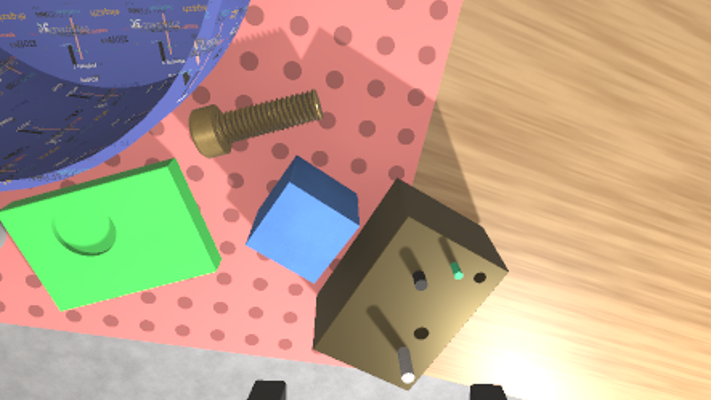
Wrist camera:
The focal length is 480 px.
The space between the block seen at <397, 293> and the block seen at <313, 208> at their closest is 17 millimetres.
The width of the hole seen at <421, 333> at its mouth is 10 millimetres.
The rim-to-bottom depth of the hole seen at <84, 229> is 4 millimetres.
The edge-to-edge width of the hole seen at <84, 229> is 40 millimetres.
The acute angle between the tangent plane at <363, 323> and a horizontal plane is 0 degrees.
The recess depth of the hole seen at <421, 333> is 10 millimetres.
